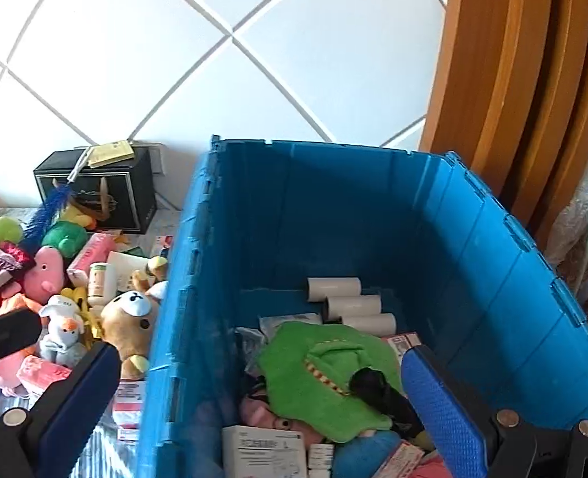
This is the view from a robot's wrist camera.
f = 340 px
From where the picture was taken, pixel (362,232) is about 23.1 inches away.
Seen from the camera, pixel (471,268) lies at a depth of 17.6 inches.
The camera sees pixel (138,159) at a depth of 25.7 inches.
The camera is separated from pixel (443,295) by 20.0 inches.
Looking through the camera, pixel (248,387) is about 15.9 inches away.
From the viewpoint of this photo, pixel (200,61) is 23.7 inches away.
